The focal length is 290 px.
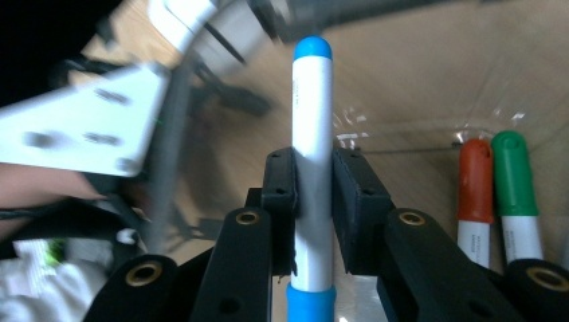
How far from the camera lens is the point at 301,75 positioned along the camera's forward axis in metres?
0.105

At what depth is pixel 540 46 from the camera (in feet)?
0.581

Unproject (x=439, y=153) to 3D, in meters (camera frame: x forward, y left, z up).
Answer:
(0.188, -0.100, 0.005)

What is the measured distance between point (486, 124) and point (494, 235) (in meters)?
0.067

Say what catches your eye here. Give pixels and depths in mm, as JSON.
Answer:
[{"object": "blue-capped marker", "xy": [312, 141], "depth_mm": 99}]

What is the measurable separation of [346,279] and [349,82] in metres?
0.142

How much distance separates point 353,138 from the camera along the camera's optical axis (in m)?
0.213

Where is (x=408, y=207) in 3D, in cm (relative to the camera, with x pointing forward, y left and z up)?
(18.9, -8.1, -3.0)

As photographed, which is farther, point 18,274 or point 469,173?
point 18,274

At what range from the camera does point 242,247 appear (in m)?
0.062

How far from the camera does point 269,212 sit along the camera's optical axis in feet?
0.253

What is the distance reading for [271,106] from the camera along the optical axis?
249 mm

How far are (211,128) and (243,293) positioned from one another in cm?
23.5

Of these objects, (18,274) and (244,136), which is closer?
(244,136)

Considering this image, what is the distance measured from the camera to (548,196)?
0.161m

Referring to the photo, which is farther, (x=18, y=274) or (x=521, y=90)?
(x=18, y=274)

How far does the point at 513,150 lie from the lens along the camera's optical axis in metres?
0.157

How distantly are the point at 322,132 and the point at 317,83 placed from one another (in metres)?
0.017
